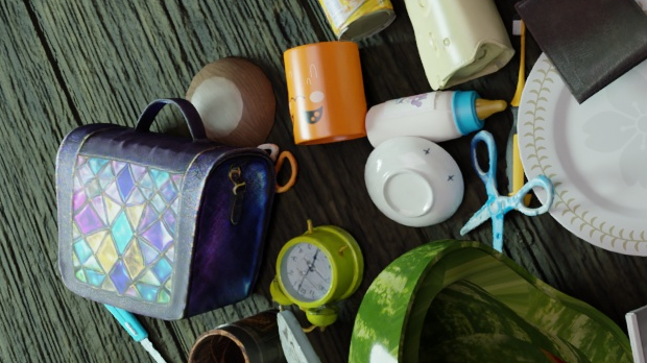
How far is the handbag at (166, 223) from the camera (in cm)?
102.9
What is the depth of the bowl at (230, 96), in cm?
106.7
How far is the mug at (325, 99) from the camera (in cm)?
100.7
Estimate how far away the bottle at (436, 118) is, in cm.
96.2
